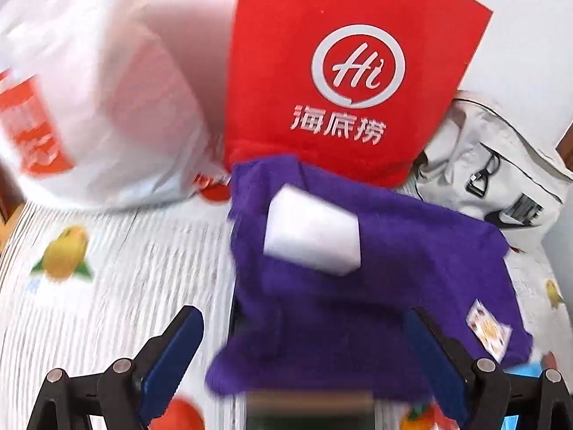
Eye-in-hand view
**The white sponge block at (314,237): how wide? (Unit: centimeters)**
5.9 cm

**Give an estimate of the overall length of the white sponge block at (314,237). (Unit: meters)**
0.084 m

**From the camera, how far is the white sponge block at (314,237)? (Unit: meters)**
0.216 m

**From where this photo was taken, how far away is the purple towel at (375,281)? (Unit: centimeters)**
25.2 cm

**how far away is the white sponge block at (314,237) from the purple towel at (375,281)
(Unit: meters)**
0.083 m

